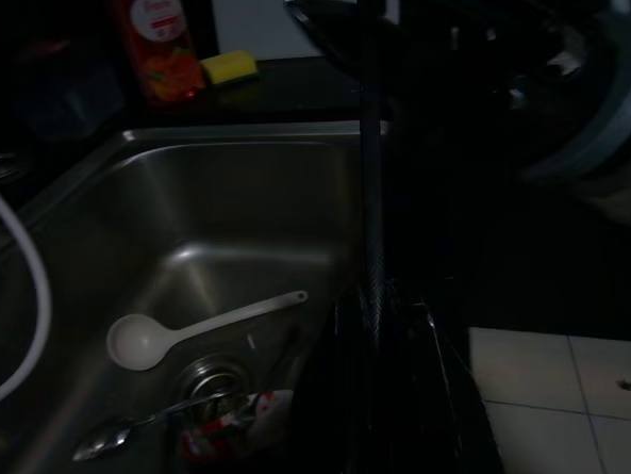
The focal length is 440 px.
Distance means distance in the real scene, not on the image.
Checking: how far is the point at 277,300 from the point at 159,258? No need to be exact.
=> 19 cm
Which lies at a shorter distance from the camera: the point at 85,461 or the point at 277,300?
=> The point at 85,461
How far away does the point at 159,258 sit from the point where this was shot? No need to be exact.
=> 63 cm
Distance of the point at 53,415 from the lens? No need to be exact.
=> 47 cm
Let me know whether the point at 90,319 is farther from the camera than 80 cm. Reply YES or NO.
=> NO
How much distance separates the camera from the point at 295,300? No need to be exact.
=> 59 cm
